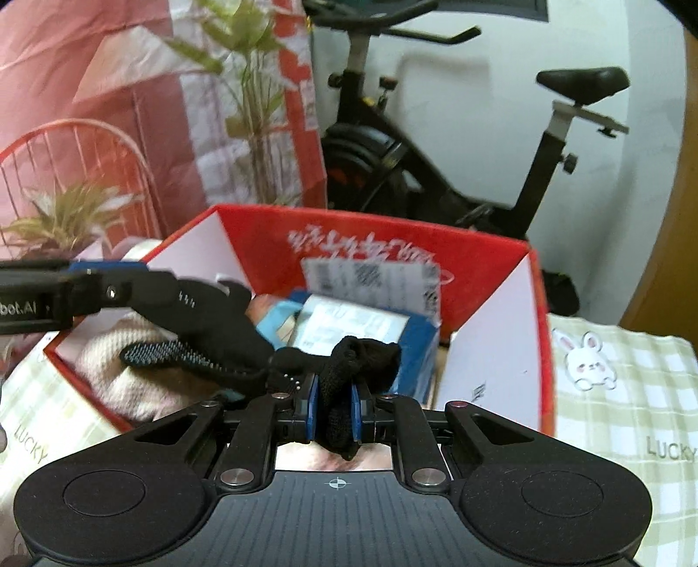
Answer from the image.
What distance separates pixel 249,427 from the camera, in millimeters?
Close to 76 millimeters.
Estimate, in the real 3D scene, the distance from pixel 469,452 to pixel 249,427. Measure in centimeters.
It comes to 5.4 centimeters.
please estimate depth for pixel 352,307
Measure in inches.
Maybe 10.5 inches.
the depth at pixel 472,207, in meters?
The depth is 0.703 meters.
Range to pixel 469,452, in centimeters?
That's 6.6 centimeters.
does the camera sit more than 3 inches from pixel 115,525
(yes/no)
no
